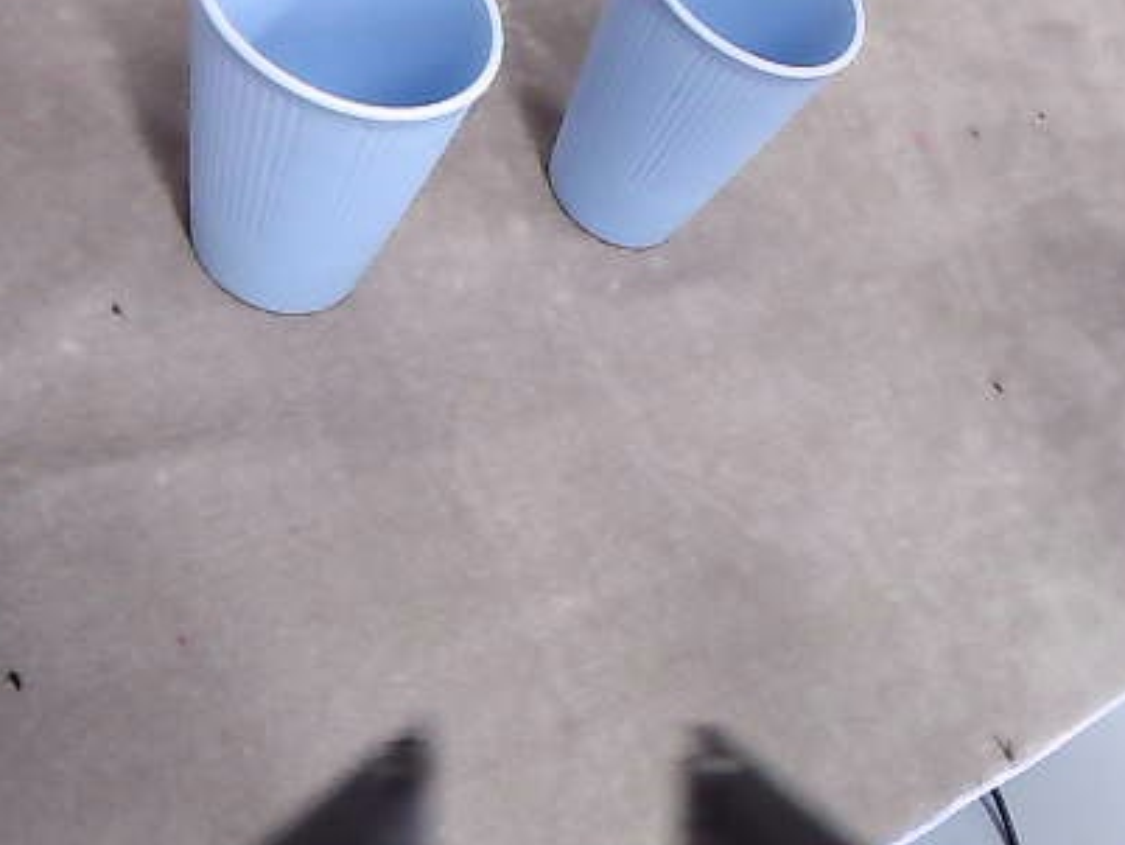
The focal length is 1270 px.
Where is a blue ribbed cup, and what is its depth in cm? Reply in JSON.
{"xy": [706, 62], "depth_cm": 38.5}
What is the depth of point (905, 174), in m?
0.569
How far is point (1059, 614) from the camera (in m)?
0.485
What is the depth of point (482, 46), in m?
0.349
